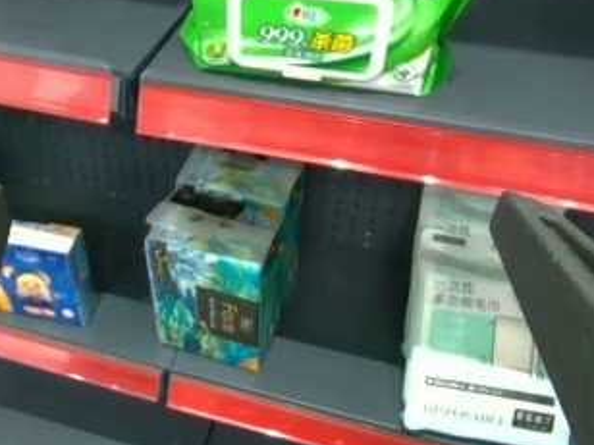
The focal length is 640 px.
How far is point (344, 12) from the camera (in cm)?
43.2
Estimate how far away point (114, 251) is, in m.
0.893
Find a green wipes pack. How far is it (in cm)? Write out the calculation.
Location: (328, 0)
Edge pixels: (192, 0), (460, 14)
Apparent size = sqrt((460 - 192)^2 + (14 - 0)^2) = 268 px
Real size ≈ 18.4 cm
Depth = focal length * real size / apparent size = 640 * 18.4 / 268 = 43.9 cm
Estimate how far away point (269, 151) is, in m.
0.479
